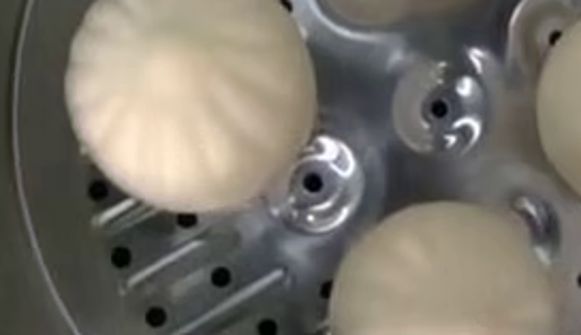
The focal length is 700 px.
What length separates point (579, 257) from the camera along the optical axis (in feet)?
0.753

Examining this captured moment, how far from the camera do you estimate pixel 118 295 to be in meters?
0.242

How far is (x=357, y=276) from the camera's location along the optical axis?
23.4cm

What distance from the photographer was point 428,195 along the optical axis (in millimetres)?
237

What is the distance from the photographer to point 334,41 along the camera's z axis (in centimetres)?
24.4

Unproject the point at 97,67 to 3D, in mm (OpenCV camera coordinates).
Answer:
(-51, -27, 205)

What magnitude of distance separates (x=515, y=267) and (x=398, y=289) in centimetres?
4.0

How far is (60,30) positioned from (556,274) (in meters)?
0.185

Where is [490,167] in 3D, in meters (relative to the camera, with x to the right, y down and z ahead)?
(0.069, 0.000, 0.235)

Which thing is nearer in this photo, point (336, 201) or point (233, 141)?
point (233, 141)

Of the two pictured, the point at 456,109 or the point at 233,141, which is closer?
the point at 233,141

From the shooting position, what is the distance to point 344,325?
23.3 centimetres

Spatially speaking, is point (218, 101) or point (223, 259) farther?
point (223, 259)

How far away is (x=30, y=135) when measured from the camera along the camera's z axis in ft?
0.801

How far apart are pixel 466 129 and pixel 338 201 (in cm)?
5.1

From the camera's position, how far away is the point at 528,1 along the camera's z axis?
23.8 cm

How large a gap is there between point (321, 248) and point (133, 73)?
84 millimetres

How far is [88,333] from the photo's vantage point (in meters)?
0.238

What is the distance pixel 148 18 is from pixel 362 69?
0.246 ft

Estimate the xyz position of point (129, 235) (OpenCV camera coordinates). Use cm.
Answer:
(-5.1, 2.3, 24.5)

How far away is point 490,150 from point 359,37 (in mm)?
60
